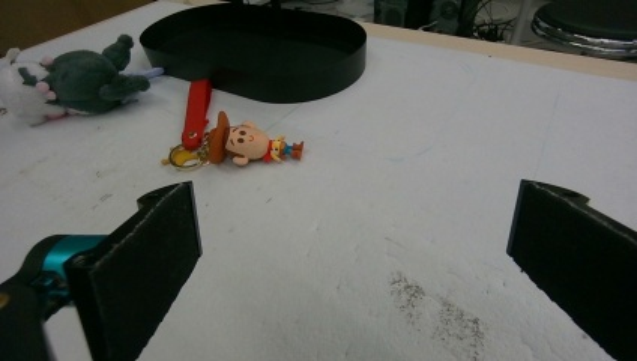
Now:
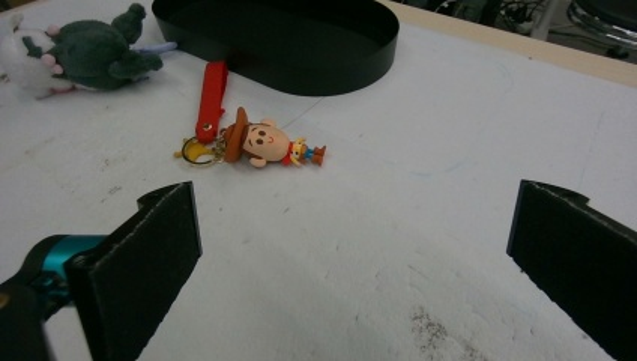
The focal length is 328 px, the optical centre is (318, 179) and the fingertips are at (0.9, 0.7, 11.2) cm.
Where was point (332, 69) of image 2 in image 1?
[306, 76]
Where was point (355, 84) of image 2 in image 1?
[330, 89]
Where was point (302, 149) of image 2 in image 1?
[281, 145]
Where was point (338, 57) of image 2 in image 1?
[314, 69]
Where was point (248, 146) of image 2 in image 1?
[230, 146]
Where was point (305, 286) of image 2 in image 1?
[288, 264]
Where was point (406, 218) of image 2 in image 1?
[381, 198]
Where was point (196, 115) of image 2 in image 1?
[182, 127]
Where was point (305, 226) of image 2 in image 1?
[287, 212]
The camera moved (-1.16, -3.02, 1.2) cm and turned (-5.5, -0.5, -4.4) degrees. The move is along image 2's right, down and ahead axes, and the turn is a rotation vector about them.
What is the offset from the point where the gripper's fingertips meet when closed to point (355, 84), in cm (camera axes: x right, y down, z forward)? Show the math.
Same point in image 1: (330, 89)
Lens distortion: small
Corrected for the turn = (330, 89) rotated by (5.5, 0.5, 4.4) degrees = (342, 55)
Disparity in y = 55 - 84 = -29 px
Pixels from centre = 55 - 179 = -124 px
Depth = (focal length * move down - pixels from centre * move ahead) / disparity = (328 * (-3.02) - (-124) * 1.2) / (-29) = (-990.56 - (-148.8)) / (-29) = -841.76 / (-29) = 29.0 cm
Right of the camera = (x - centre x) * depth / focal length = (355 - 318) * 29.0 / 328 = 3.3 cm
Down from the camera = (y - centre y) * depth / focal length = (84 - 179) * 29.0 / 328 = -8.4 cm
From the fingertips = (right, down, depth) - fingertips = (3.3, -8.4, 29.0) - (0.9, 0.7, 11.2) = (2.4, -9.1, 17.8) cm
Would the fingertips close on that exact spot? no
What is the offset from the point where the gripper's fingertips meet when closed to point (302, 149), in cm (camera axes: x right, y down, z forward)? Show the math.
Same point in image 1: (281, 145)
Lens distortion: small
Corrected for the turn = (281, 145) rotated by (5.5, 0.5, 4.4) degrees = (287, 110)
Disparity in y = 110 - 149 = -39 px
Pixels from centre = 110 - 179 = -69 px
Depth = (focal length * move down - pixels from centre * move ahead) / disparity = (328 * (-3.02) - (-69) * 1.2) / (-39) = (-990.56 - (-82.8)) / (-39) = -907.76 / (-39) = 23.3 cm
Right of the camera = (x - centre x) * depth / focal length = (302 - 318) * 23.3 / 328 = -1.1 cm
Down from the camera = (y - centre y) * depth / focal length = (149 - 179) * 23.3 / 328 = -2.1 cm
From the fingertips = (right, down, depth) - fingertips = (-1.1, -2.1, 23.3) - (0.9, 0.7, 11.2) = (-2.0, -2.8, 12.1) cm
Would the fingertips close on that exact spot? no
